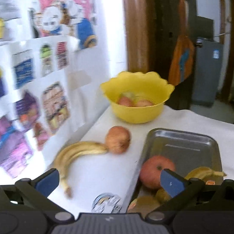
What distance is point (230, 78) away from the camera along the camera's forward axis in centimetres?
183.4

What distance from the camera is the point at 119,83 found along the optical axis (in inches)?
21.72

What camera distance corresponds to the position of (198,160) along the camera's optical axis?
352 millimetres

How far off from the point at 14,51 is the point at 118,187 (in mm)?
324

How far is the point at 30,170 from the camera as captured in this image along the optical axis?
0.876 feet

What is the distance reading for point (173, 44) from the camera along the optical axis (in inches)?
31.37

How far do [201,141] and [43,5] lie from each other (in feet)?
1.671

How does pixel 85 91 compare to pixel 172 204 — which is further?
pixel 85 91

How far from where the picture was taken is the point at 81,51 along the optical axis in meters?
0.396

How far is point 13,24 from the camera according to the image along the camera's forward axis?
0.186 m

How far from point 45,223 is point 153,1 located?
2.411ft

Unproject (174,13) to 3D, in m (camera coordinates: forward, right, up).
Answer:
(0.700, 0.319, 0.580)

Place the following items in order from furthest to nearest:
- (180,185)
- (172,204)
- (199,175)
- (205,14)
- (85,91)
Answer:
(205,14)
(85,91)
(199,175)
(180,185)
(172,204)

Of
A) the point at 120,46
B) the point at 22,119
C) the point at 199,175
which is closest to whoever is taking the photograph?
the point at 22,119

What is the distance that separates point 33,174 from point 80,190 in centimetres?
10.5

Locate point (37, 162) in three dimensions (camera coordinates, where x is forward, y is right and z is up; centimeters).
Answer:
(28.7, -16.2, -9.2)

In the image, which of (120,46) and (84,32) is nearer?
(84,32)

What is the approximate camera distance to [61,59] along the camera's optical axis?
0.323m

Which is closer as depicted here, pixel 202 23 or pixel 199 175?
pixel 199 175

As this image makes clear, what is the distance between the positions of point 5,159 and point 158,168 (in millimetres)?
279

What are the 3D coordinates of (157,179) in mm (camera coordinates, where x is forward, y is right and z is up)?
(275, 78, -117)

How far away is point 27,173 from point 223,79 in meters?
2.539

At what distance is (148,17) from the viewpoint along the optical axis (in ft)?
1.520
